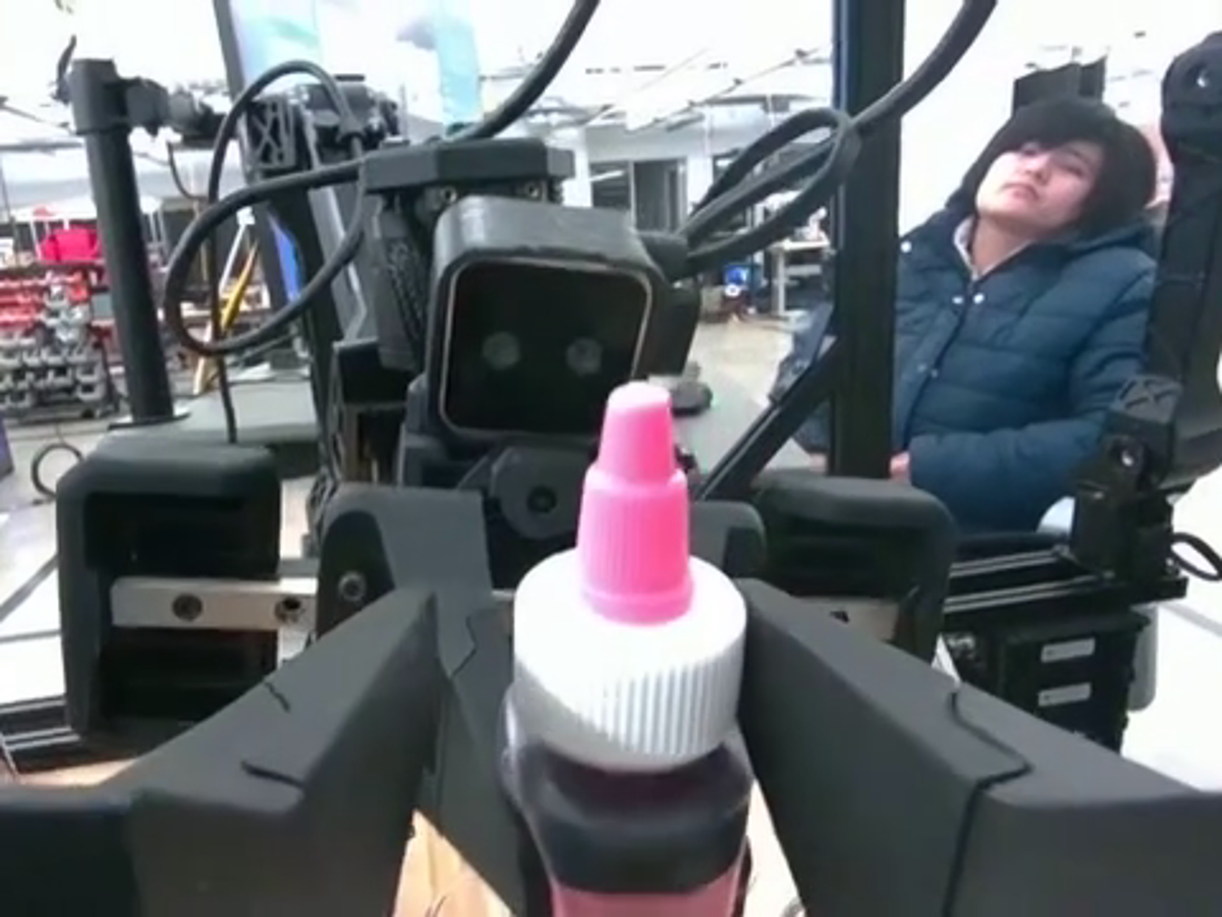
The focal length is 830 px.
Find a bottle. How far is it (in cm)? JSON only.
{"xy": [625, 767], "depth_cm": 8.9}
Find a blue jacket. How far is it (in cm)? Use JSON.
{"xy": [1017, 340], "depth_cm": 114.9}
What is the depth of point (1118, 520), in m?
0.640
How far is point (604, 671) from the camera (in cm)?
8.7
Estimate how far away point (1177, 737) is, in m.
1.712
